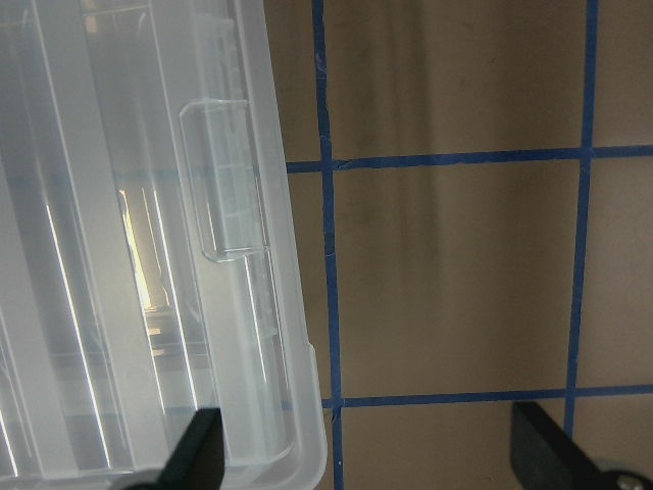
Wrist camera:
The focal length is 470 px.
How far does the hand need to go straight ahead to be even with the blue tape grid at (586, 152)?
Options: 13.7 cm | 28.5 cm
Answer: 28.5 cm
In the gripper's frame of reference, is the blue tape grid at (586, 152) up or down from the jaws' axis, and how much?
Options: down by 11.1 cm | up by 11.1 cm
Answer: up by 11.1 cm
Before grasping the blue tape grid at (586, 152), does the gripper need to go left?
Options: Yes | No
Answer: No
